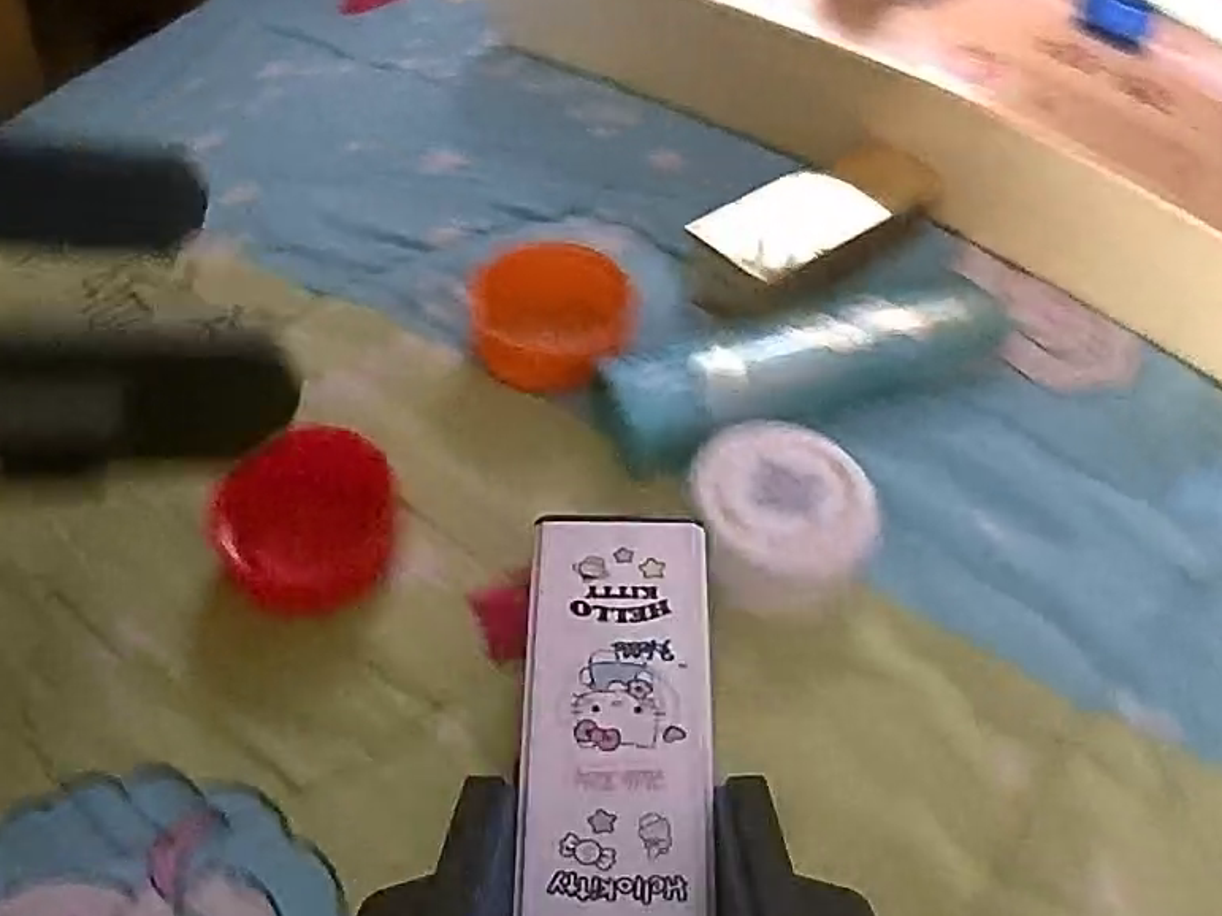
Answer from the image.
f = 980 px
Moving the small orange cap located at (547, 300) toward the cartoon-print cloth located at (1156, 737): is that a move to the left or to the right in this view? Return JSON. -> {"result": "right"}
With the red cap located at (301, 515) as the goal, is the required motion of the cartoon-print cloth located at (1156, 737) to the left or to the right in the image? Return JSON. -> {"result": "left"}
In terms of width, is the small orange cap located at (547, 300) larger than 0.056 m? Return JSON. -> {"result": false}
